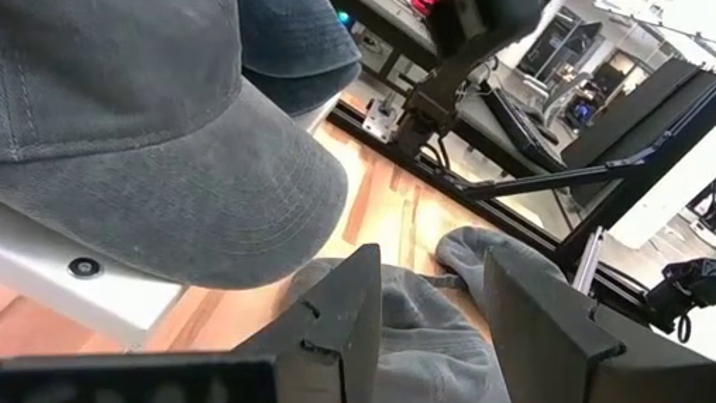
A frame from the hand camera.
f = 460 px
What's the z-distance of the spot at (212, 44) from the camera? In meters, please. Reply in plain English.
It's about 0.174 metres away.
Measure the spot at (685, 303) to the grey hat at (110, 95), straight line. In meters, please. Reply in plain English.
They're about 0.992 metres apart.
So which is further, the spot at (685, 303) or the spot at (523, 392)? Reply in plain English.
The spot at (685, 303) is further away.
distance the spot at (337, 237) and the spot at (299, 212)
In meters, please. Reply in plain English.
Around 0.310 metres, point to point.
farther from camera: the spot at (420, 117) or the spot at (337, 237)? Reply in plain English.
the spot at (420, 117)
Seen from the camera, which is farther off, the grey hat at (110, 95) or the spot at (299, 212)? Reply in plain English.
It's the spot at (299, 212).
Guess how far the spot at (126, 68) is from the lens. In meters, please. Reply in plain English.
Roughly 0.150 metres.
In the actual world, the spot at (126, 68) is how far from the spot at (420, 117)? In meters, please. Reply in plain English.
Just about 0.648 metres.
